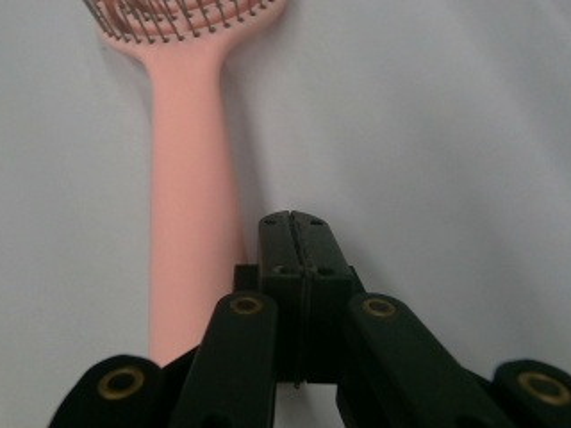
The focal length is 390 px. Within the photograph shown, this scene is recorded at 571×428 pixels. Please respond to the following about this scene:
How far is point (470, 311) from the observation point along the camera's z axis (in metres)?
0.113

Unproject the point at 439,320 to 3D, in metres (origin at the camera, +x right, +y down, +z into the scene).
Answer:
(0.043, 0.030, 0.112)

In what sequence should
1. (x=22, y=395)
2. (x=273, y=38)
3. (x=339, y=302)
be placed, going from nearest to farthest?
(x=339, y=302), (x=22, y=395), (x=273, y=38)

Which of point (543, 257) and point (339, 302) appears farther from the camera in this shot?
point (543, 257)

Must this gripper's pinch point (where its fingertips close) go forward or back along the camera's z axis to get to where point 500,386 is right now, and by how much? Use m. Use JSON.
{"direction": "back", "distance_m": 0.057}

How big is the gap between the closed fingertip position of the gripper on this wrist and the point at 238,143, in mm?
37

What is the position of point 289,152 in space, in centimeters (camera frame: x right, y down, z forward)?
(0.1, -2.0, 12.7)

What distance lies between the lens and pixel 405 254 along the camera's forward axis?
0.117 meters

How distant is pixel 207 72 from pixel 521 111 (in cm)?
9.7

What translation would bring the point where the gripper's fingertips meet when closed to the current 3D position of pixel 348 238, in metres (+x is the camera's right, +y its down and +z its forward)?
(0.020, 0.001, 0.006)

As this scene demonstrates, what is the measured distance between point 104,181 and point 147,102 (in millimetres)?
32

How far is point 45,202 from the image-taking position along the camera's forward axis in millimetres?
126

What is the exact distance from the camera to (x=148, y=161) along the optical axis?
128 mm

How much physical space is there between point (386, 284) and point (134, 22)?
110 mm

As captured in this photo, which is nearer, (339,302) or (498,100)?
(339,302)

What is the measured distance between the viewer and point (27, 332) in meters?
0.115

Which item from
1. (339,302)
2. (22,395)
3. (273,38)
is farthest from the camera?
(273,38)

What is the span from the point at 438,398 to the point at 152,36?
116 millimetres

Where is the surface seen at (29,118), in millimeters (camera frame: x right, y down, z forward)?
(-94, -35, 134)

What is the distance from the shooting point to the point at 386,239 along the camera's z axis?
0.118m

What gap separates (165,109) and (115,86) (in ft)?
0.147

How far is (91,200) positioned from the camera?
12.5cm

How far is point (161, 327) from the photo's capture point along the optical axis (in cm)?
8.9

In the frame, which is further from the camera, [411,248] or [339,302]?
[411,248]

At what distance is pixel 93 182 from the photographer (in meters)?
0.127

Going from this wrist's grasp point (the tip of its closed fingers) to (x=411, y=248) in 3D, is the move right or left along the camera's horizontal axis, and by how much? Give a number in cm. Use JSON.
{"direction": "right", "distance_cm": 3.8}

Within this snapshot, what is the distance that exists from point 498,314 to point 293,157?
74mm
